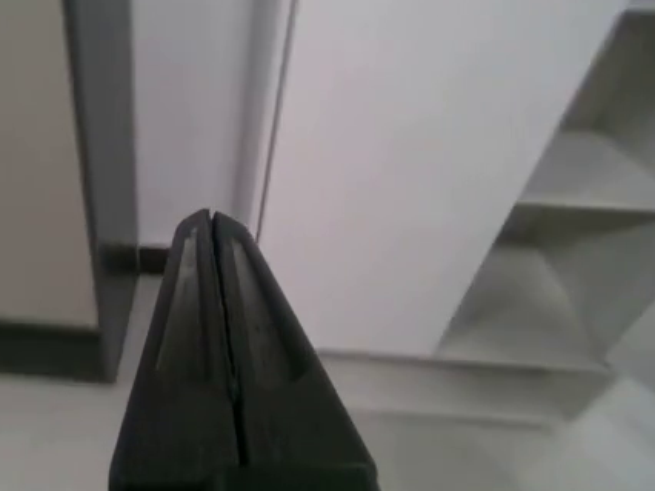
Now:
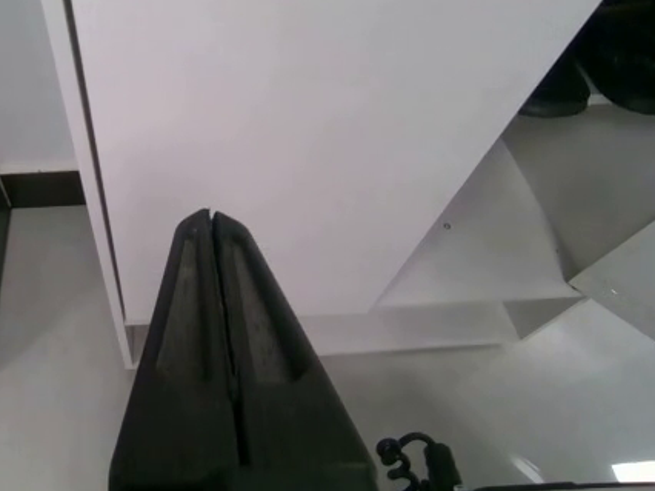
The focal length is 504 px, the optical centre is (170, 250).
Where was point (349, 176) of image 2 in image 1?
[422, 230]
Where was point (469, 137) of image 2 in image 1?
[501, 210]
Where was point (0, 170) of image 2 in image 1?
[139, 242]
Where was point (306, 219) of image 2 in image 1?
[390, 262]
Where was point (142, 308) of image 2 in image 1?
hidden
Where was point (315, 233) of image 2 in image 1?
[396, 275]
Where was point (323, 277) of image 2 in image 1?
[398, 318]
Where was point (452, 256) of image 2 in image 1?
[500, 329]
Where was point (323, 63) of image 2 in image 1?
[410, 153]
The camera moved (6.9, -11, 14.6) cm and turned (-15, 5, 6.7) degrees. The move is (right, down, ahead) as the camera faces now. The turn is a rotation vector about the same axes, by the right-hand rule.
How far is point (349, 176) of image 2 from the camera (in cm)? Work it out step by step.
Same point in image 1: (422, 230)
Lens distortion: small
Corrected for the turn = (422, 230) rotated by (15, -5, -6.7) degrees = (369, 69)
Disparity in y = 69 - 176 = -107 px
Pixels from centre = 69 - 250 = -181 px
Depth = (focal length * move down - pixels from centre * move ahead) / disparity = (504 * (-11) - (-181) * 14.6) / (-107) = (-5544 - (-2642.6)) / (-107) = -2901.4 / (-107) = 27.1 cm
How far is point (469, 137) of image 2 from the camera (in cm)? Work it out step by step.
Same point in image 1: (501, 210)
Lens distortion: small
Corrected for the turn = (501, 210) rotated by (15, -5, -6.7) degrees = (446, 40)
Disparity in y = 40 - 137 = -97 px
Pixels from centre = 40 - 250 = -210 px
Depth = (focal length * move down - pixels from centre * move ahead) / disparity = (504 * (-11) - (-210) * 14.6) / (-97) = (-5544 - (-3066)) / (-97) = -2478 / (-97) = 25.5 cm
